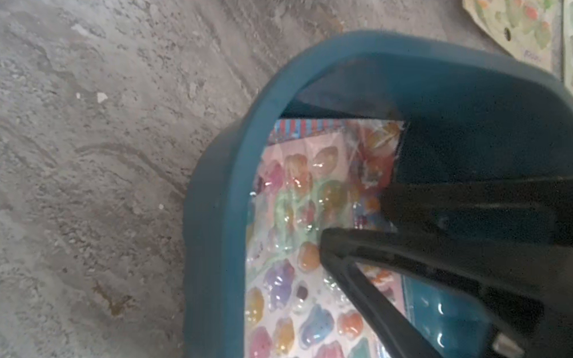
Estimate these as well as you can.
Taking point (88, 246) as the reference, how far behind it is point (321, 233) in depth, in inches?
1.6
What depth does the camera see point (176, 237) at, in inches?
5.4
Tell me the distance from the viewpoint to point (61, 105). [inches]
4.6
